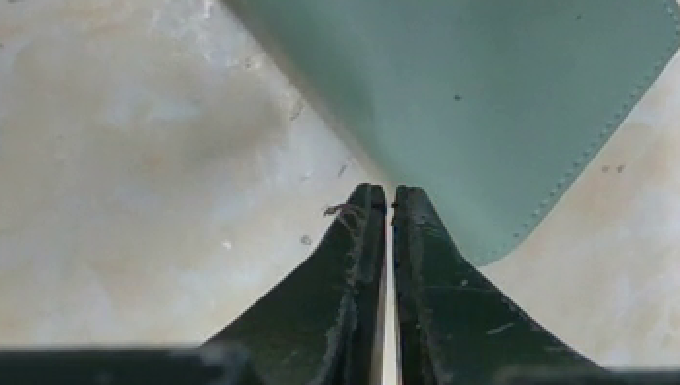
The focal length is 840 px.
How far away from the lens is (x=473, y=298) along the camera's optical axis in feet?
0.33

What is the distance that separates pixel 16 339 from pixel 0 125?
0.136 ft

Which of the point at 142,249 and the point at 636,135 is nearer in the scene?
the point at 142,249

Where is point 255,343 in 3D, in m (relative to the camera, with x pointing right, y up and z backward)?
(-0.008, -0.015, -0.086)

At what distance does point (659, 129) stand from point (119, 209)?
0.474 ft

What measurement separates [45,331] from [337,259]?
76 mm

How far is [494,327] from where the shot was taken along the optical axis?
0.09 m

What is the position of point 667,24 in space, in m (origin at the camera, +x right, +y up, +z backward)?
(0.076, 0.039, -0.188)

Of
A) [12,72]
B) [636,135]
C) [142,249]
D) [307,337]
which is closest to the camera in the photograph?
[307,337]

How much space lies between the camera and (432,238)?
0.405 feet

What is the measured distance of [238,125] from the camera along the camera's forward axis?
167 mm

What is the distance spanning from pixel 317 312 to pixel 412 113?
0.08 m

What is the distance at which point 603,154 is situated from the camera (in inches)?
8.56

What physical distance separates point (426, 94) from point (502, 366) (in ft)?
0.30

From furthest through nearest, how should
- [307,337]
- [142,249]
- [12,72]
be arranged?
1. [142,249]
2. [12,72]
3. [307,337]

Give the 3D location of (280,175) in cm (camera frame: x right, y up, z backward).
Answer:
(-1.2, 0.4, -17.6)

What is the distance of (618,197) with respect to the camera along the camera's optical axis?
0.23 metres

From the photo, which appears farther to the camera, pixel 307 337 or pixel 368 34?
pixel 368 34

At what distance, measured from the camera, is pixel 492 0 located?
0.533 ft

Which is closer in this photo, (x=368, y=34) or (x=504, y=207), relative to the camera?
(x=368, y=34)

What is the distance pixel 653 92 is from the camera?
21.8 centimetres

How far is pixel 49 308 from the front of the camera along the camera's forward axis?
163mm
